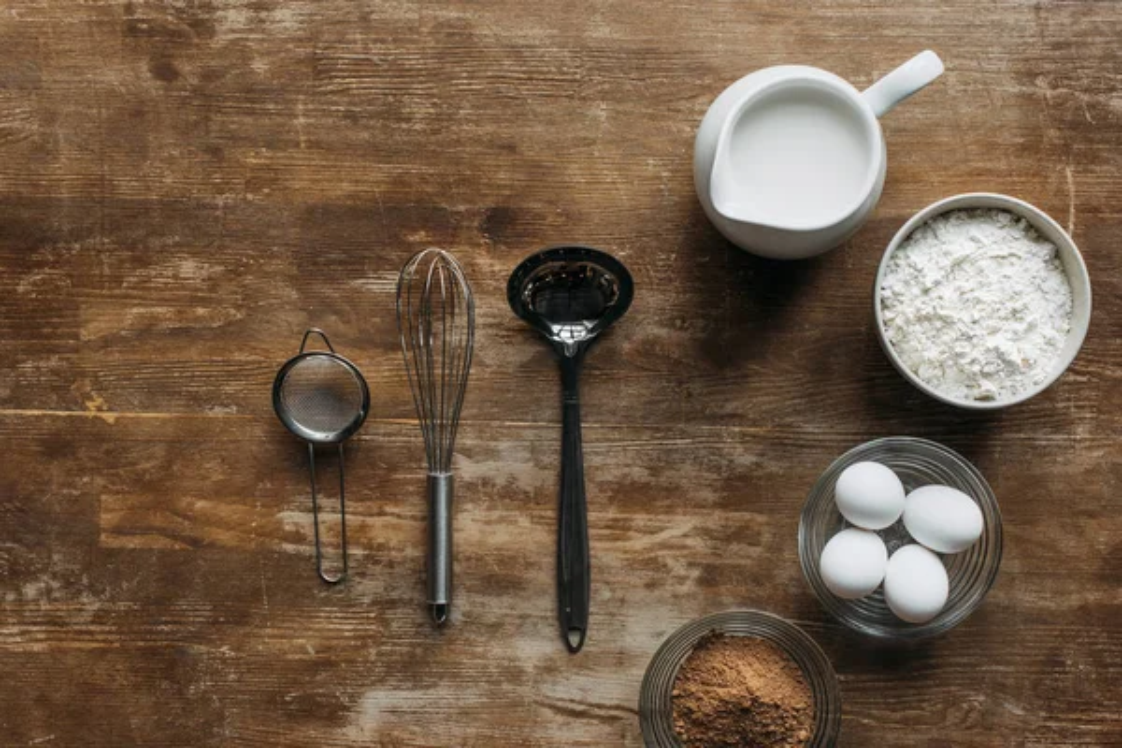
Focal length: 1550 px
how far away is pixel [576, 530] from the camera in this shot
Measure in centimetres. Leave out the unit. 110.0
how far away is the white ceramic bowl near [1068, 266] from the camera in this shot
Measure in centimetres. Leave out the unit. 105.6
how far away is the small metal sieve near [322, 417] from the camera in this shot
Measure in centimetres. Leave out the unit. 110.1
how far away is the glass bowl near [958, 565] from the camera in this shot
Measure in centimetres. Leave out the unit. 109.5
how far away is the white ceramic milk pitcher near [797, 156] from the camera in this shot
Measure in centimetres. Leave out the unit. 102.9
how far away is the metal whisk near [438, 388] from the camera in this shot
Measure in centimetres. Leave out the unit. 111.2
